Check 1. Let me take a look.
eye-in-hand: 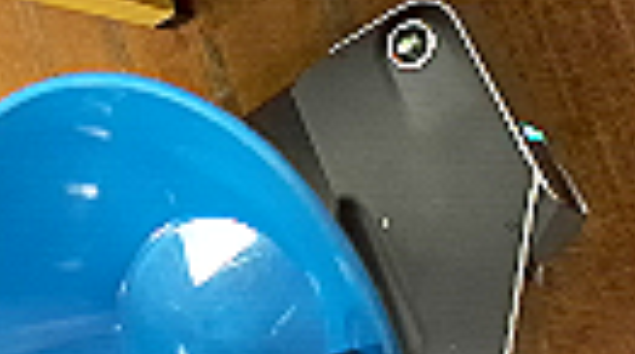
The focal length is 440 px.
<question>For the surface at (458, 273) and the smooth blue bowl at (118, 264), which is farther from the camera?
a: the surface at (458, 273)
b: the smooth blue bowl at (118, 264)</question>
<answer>a</answer>
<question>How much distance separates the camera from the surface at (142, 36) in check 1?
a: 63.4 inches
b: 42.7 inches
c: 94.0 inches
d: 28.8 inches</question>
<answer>b</answer>
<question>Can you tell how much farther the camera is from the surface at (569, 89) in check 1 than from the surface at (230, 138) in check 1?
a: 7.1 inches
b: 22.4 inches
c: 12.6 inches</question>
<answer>b</answer>
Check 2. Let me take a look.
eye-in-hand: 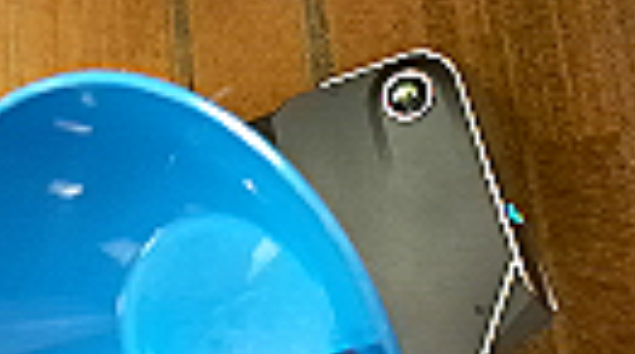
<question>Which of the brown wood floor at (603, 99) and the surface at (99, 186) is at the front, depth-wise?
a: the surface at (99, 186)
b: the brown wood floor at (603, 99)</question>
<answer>a</answer>
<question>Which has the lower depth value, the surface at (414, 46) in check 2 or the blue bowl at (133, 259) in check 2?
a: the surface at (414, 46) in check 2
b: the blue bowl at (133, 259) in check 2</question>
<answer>b</answer>
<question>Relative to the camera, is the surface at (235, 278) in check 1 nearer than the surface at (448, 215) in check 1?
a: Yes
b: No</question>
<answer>a</answer>
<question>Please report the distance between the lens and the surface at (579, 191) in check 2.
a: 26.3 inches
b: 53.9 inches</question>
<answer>a</answer>
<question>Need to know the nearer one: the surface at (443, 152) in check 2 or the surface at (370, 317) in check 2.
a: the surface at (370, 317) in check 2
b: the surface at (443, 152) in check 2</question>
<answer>a</answer>
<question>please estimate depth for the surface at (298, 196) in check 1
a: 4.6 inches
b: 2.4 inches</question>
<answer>a</answer>
